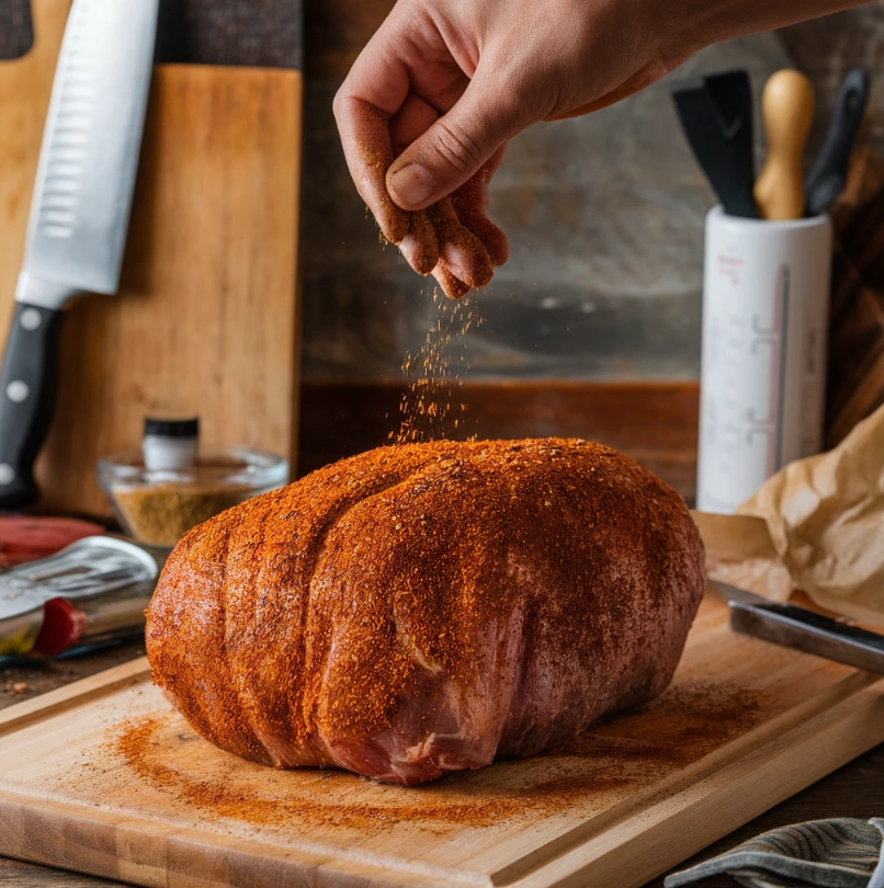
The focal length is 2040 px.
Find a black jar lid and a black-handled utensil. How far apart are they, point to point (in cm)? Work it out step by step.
Black jar lid: at (172, 428), depth: about 114.2 cm
Black-handled utensil: at (838, 144), depth: about 116.4 cm
Offset across the image: about 41.0 cm
Depth offset = 116.4 - 114.2 = 2.2 cm
Total distance = sqrt(offset across the image^2 + depth offset^2) = sqrt(41.0^2 + 2.2^2) = 41.1 cm
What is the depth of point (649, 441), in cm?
128.5
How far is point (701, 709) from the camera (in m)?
0.905
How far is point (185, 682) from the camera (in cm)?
85.0
